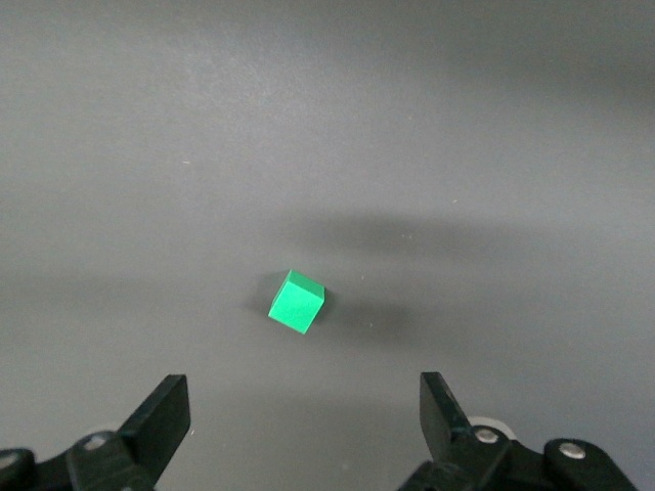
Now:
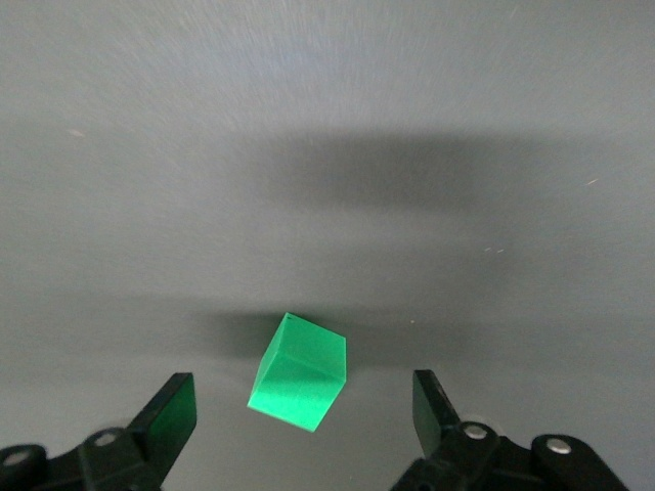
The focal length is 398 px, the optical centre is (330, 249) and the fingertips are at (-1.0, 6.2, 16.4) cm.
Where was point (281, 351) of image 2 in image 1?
[288, 282]
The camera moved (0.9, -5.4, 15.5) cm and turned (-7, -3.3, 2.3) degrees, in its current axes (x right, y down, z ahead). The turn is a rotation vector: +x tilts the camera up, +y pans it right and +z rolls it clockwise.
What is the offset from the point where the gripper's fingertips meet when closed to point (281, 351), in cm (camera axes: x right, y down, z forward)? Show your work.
Match in image 1: (288, 282)
Lens distortion: small
Without the rotation = (288, 282) rotated by (7, 3.3, -2.3) degrees = (312, 234)
Disparity in y = 234 − 351 = -117 px
Pixels from centre = 234 − 249 = -15 px
Depth = (focal length × move down − pixels from centre × move ahead) / disparity = (398 × (-5.4) − (-15) × 15.5) / (-117) = (-2149.2 − (-232.5)) / (-117) = -1916.7 / (-117) = 16.4 cm
Right of the camera = (x − centre x) × depth / focal length = (281 − 330) × 16.4 / 398 = -2.0 cm
Down from the camera = (y − centre y) × depth / focal length = (351 − 249) × 16.4 / 398 = 4.2 cm
From the fingertips = (right, down, depth) − fingertips = (-2.0, 4.2, 16.4) − (-1.0, 6.2, 16.4) = (-1.0, -2.0, 0.0) cm
If I closed now, would that point be between the fingertips? no
